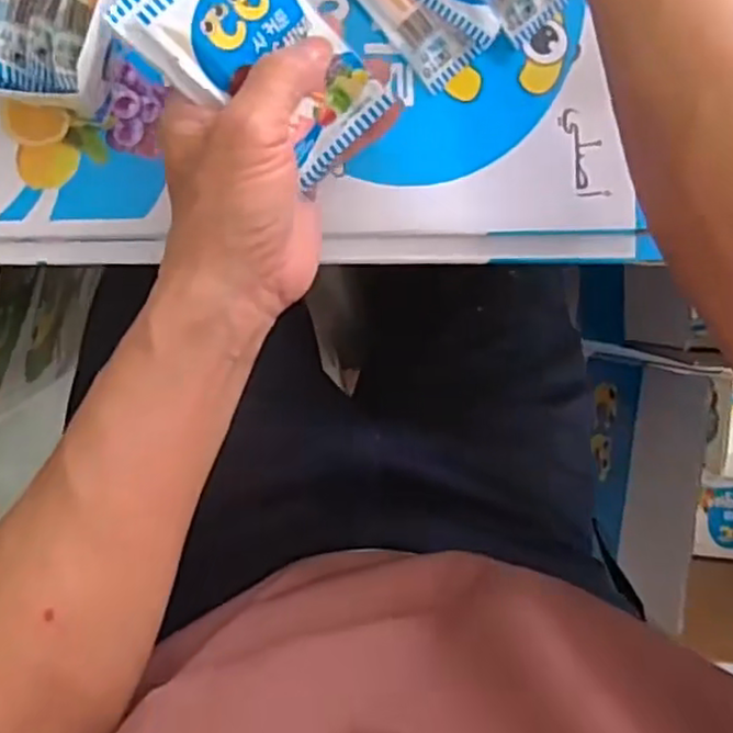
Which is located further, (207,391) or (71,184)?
(71,184)

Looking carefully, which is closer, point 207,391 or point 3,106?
point 207,391

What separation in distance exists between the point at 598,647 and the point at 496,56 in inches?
11.49

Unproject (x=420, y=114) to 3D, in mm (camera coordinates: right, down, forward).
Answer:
(29, -140, 395)

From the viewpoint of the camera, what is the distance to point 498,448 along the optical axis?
1.693 feet

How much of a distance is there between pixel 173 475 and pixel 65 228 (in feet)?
0.471

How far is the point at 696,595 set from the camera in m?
0.615

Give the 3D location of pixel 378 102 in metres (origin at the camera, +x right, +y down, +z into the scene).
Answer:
(0.005, -0.125, 0.336)

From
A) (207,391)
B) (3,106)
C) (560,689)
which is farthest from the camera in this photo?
(3,106)

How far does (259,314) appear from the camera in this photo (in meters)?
0.315

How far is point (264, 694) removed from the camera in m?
0.299

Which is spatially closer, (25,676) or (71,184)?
(25,676)

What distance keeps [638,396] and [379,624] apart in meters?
0.465

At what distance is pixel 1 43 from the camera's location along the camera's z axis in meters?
0.302

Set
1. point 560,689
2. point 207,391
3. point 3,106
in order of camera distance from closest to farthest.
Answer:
point 560,689
point 207,391
point 3,106

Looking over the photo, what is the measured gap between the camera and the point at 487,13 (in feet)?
1.257

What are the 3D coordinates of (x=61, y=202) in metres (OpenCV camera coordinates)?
(-0.154, -0.084, 0.364)

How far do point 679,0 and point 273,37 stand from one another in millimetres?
164

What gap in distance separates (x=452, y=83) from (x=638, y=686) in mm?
294

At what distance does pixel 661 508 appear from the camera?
659 millimetres

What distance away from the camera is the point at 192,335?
0.303 meters

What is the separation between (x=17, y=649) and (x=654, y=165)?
0.320 metres

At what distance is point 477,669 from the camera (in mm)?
302
